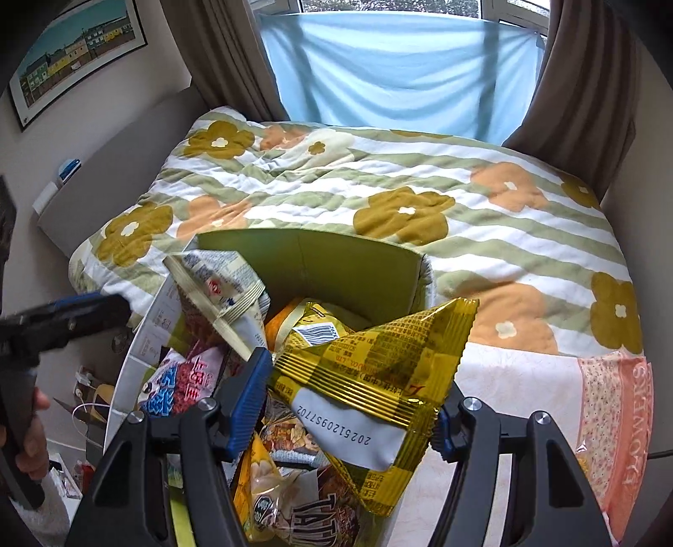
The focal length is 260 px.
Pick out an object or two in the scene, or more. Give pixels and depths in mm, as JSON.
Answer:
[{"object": "flowered bed quilt", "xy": [421, 189], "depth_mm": 647}, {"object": "yellow snack bag", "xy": [370, 379], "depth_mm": 93}, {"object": "green box", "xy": [337, 265], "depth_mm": 226}]

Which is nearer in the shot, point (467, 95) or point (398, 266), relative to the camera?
point (398, 266)

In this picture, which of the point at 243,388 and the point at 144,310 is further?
the point at 144,310

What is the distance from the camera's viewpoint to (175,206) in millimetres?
655

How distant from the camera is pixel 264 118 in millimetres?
1048

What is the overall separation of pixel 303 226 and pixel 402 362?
1.901ft

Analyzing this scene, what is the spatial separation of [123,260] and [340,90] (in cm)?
112.9

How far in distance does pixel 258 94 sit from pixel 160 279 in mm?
976

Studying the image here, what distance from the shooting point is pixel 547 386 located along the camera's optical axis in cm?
20.6

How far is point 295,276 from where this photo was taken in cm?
24.7

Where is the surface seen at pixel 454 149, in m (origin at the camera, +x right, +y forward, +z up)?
(0.401, 0.715, 0.464)

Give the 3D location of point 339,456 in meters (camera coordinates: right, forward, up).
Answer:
(0.002, 0.084, -0.065)

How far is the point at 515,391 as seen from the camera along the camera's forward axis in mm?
214

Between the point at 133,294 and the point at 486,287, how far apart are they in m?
0.845

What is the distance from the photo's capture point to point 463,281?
463mm

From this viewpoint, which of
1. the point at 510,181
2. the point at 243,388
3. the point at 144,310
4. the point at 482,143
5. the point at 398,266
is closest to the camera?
the point at 243,388

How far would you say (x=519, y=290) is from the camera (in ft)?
1.460

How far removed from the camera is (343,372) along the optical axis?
0.100 meters
